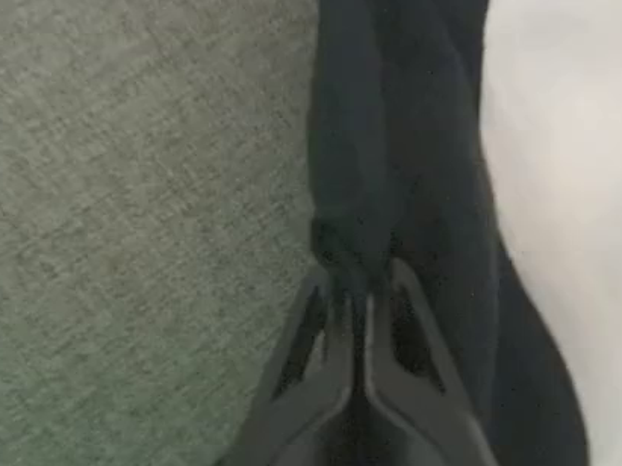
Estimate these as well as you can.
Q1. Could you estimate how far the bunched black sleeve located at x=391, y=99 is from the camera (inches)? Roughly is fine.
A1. 5 in.

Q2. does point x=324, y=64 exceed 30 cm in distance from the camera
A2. no

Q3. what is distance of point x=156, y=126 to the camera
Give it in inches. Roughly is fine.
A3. The camera is 5 in from point x=156, y=126.

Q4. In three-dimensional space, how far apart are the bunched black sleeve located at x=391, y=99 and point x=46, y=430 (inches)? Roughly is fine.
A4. Straight line: 3 in.

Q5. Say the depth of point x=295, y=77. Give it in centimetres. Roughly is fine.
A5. Depth: 14 cm.

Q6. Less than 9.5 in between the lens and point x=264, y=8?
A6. yes

